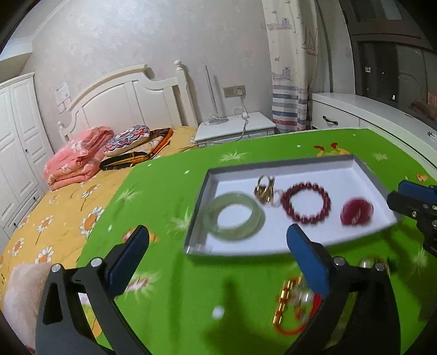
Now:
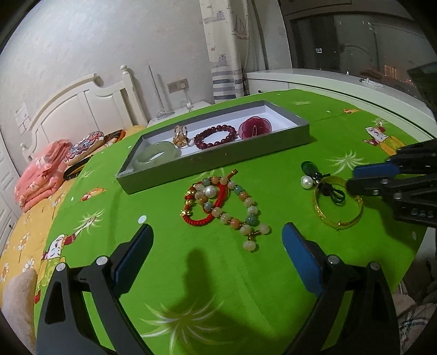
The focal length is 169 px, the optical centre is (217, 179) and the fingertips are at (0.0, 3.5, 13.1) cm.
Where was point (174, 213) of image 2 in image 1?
[262, 317]
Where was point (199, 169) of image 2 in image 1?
[294, 261]
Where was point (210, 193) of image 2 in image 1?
[306, 302]
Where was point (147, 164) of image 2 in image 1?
[226, 235]
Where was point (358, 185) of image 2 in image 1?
out of view
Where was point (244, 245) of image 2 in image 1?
out of view
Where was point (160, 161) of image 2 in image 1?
[242, 235]
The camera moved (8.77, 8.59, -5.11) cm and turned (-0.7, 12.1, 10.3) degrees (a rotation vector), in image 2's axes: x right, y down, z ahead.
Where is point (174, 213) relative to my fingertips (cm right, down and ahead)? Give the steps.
In image 1: (262, 317)
Lens distortion: too large to triangulate
Depth by eye ~ 18.1 cm
Right of the camera ~ -4.8 cm
Down from the camera ~ 3.8 cm
From the fingertips = (right, down, depth) - fingertips = (-4.8, 3.8, 18.1) - (0.0, 3.5, 13.1) = (-4.8, 0.3, 5.0) cm
Would closing now pinch that exact spot? no
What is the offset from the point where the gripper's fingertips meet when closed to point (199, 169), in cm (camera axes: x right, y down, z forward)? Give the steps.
In image 1: (294, 261)
Lens distortion: too large to triangulate
Depth by eye ~ 22.5 cm
Right of the camera = (x - centre x) * depth / focal length = (199 - 217) * 22.5 / 169 = -2.4 cm
Down from the camera = (y - centre y) * depth / focal length = (169 - 179) * 22.5 / 169 = -1.3 cm
From the fingertips = (right, down, depth) - fingertips = (-2.4, -1.3, 22.5) - (0.0, 3.5, 13.1) = (-2.4, -4.8, 9.4) cm
Would closing now pinch that exact spot? no
